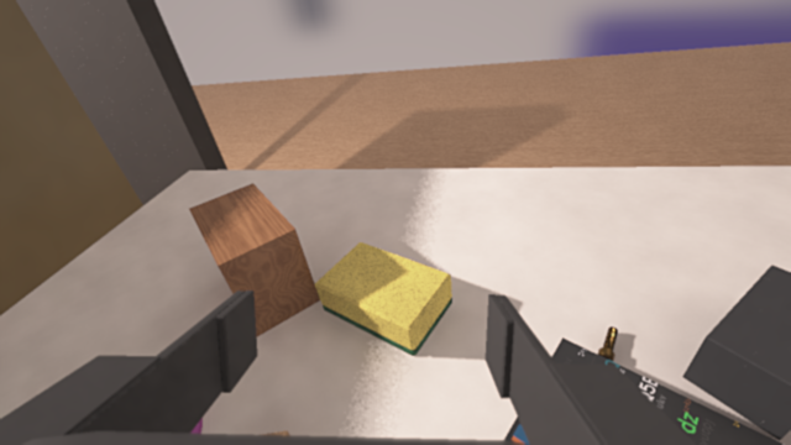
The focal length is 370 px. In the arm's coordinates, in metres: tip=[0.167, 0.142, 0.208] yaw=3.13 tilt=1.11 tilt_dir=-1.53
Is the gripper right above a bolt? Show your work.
Bolt: pixel (609, 344)
Going straight down, the gripper lands: below the picture
Offset right in the picture ≈ 0.128 m
Offset up in the picture ≈ 0.070 m
Picture right, in the arm's axes = (cos(yaw), sin(yaw)) = (cos(3.13), sin(3.13)) = (-1.000, 0.012)
Picture up, in the arm's axes = (-sin(yaw), cos(yaw)) = (-0.012, -1.000)
Move = offset right · picture right + offset up · picture up = 0.128 · (-1.000, 0.012) + 0.070 · (-0.012, -1.000) = (-0.129, -0.068) m
Target = tip + move = (0.167, 0.142) + (-0.129, -0.068) = (0.038, 0.074) m
Distance to move = √((-0.129)² + (-0.068)²) = 0.146 m
Lined up (within 0.02 m)? 0.146 ≥ 0.02, so no
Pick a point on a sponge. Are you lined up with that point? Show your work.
Sponge: pixel (387, 296)
Going straight down, the gripper lands: below the picture
Offset right in the picture ≈ -0.011 m
Offset up in the picture ≈ 0.102 m
Picture right, in the arm's axes = (cos(yaw), sin(yaw)) = (cos(3.13), sin(3.13)) = (-1.000, 0.012)
Picture up, in the arm's axes = (-sin(yaw), cos(yaw)) = (-0.012, -1.000)
Move = offset right · picture right + offset up · picture up = -0.011 · (-1.000, 0.012) + 0.102 · (-0.012, -1.000) = (0.010, -0.102) m
Target = tip + move = (0.167, 0.142) + (0.010, -0.102) = (0.177, 0.040) m
Distance to move = √(0.010² + (-0.102)²) = 0.102 m
Lined up (within 0.02 m)? 0.102 ≥ 0.02, so no
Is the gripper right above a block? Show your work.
Block: pixel (257, 254)
Going straight down, the gripper lands: below the picture
Offset right in the picture ≈ -0.095 m
Offset up in the picture ≈ 0.113 m
Picture right, in the arm's axes = (cos(yaw), sin(yaw)) = (cos(3.13), sin(3.13)) = (-1.000, 0.012)
Picture up, in the arm's axes = (-sin(yaw), cos(yaw)) = (-0.012, -1.000)
Move = offset right · picture right + offset up · picture up = -0.095 · (-1.000, 0.012) + 0.113 · (-0.012, -1.000) = (0.094, -0.114) m
Target = tip + move = (0.167, 0.142) + (0.094, -0.114) = (0.261, 0.028) m
Distance to move = √(0.094² + (-0.114)²) = 0.148 m
Lined up (within 0.02 m)? 0.148 ≥ 0.02, so no
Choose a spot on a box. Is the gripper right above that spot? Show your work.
Box: pixel (752, 355)
Going straight down, the gripper lands: below the picture
Offset right in the picture ≈ 0.177 m
Offset up in the picture ≈ 0.038 m
Picture right, in the arm's axes = (cos(yaw), sin(yaw)) = (cos(3.13), sin(3.13)) = (-1.000, 0.012)
Picture up, in the arm's axes = (-sin(yaw), cos(yaw)) = (-0.012, -1.000)
Move = offset right · picture right + offset up · picture up = 0.177 · (-1.000, 0.012) + 0.038 · (-0.012, -1.000) = (-0.177, -0.036) m
Target = tip + move = (0.167, 0.142) + (-0.177, -0.036) = (-0.010, 0.106) m
Distance to move = √((-0.177)² + (-0.036)²) = 0.181 m
Lined up (within 0.02 m)? 0.181 ≥ 0.02, so no
